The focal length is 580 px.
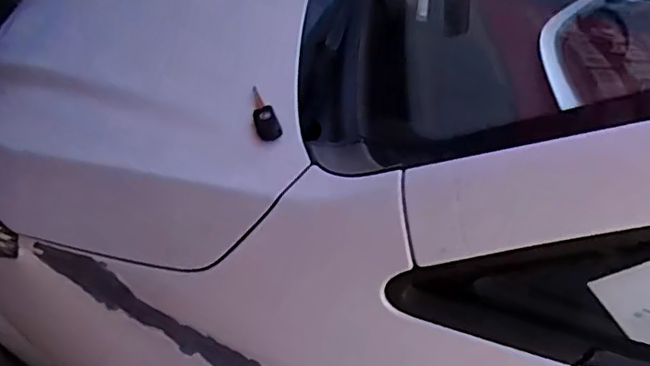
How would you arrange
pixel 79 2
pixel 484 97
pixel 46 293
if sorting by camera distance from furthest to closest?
pixel 79 2, pixel 46 293, pixel 484 97

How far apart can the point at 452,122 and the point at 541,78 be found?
0.165 meters

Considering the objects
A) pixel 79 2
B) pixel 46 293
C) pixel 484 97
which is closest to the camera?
pixel 484 97

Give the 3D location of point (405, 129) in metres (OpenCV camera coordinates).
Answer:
(0.093, -0.062, 0.658)

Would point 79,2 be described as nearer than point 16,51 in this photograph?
No

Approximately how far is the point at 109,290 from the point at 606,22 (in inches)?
30.24

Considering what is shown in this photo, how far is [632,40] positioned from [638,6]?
8.4cm

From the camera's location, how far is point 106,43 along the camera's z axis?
115.3 centimetres

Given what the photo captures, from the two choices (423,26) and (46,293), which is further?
(46,293)

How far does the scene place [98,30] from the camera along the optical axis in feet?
3.686

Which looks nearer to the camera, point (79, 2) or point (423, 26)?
point (423, 26)

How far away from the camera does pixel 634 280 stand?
525mm

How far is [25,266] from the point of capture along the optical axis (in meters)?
0.840

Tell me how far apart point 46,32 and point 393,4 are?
62.4 cm

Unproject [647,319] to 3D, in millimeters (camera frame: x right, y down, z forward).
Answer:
(297, 126, 540)

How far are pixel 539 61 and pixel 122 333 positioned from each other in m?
0.732

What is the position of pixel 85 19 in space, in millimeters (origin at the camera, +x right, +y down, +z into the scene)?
(-460, -314, 1088)

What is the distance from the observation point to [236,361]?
0.741 meters

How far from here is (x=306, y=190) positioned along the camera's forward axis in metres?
0.642

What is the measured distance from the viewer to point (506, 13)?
0.826 m

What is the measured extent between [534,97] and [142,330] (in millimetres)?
668

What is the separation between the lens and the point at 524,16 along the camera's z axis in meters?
0.828

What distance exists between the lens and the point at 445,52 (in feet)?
2.442
